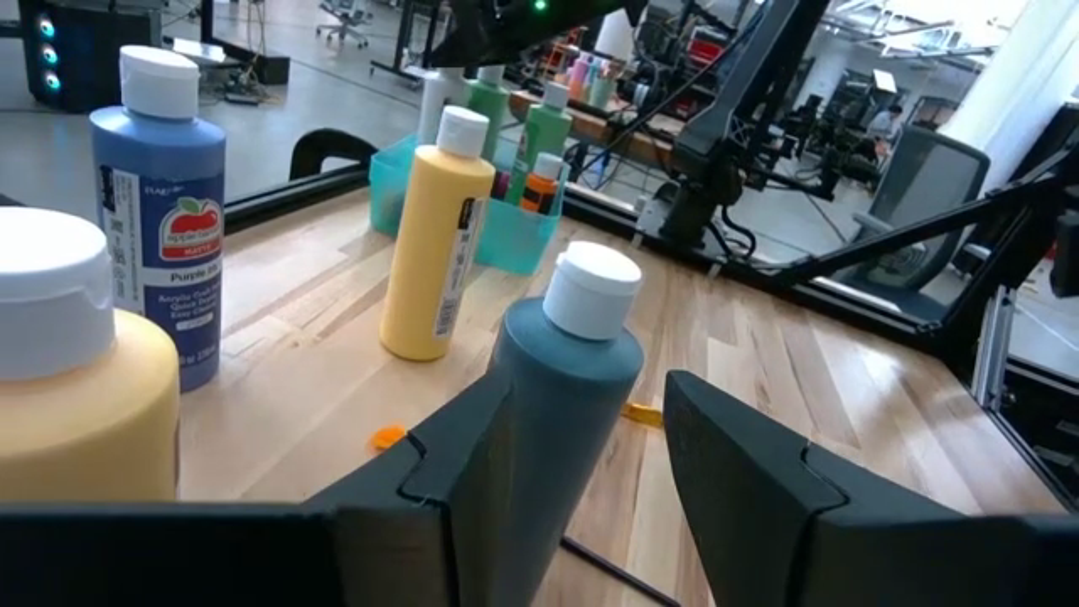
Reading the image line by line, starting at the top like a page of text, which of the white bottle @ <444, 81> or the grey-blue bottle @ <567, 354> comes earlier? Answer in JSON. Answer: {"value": "the white bottle"}
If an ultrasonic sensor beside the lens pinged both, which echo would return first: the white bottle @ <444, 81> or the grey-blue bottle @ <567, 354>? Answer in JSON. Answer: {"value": "the grey-blue bottle"}
